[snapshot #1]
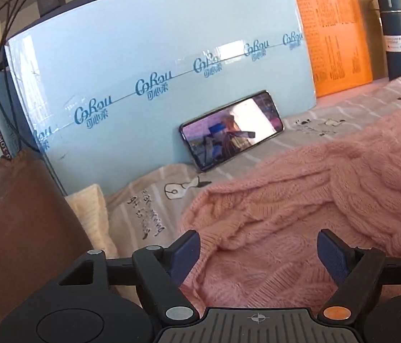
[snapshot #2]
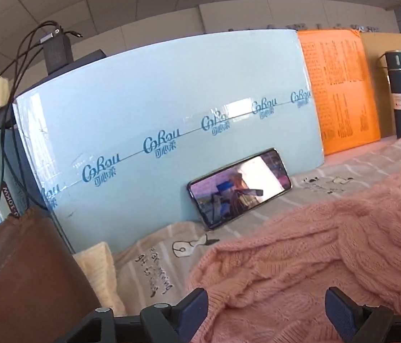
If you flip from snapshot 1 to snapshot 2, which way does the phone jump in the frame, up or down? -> down
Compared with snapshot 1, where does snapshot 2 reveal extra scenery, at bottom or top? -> top
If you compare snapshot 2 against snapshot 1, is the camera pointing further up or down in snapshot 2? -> up
